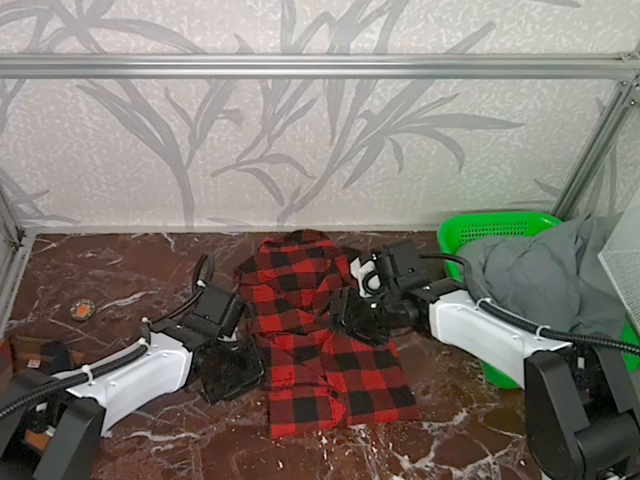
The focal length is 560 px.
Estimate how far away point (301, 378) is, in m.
0.942
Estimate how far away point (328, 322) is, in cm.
90.2
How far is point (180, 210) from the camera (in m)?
1.257
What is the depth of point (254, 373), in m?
0.834
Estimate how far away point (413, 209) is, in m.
1.257
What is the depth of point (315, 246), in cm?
120.2
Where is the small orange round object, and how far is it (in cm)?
(80, 309), 110.6 cm
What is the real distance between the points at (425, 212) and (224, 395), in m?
0.686
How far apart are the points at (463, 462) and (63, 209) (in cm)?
94.7
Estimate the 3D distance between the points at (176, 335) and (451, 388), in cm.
55.6
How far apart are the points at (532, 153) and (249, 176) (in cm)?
57.9
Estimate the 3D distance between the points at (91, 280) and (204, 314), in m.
0.492
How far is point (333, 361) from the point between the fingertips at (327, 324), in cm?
6.5
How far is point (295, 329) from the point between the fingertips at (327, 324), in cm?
8.1
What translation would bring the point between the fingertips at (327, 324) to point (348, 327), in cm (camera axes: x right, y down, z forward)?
2.0, -0.3, -10.0
